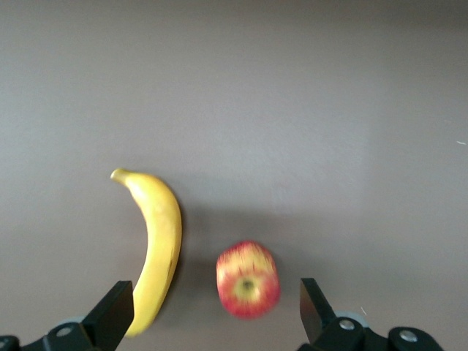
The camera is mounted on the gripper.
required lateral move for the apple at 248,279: right
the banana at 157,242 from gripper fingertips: 157 millimeters
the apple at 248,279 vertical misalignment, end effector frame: 50 millimeters down
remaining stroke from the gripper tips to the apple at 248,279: 117 millimeters
